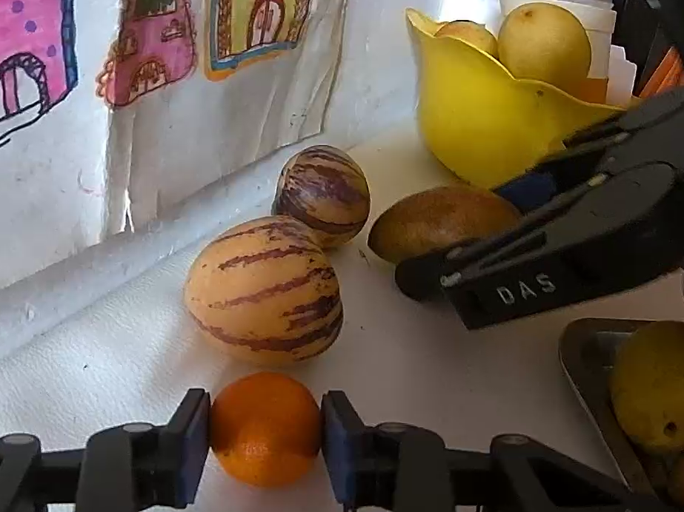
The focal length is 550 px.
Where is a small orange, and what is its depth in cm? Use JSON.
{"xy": [265, 419], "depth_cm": 14.1}
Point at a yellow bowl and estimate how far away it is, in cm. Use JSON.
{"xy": [487, 126], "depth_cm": 30.9}
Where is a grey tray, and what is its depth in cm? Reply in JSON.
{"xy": [586, 346], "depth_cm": 22.1}
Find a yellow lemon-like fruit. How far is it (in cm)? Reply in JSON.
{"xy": [668, 382], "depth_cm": 15.9}
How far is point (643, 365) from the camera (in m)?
0.171
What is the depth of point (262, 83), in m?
0.238
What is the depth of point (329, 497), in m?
0.155
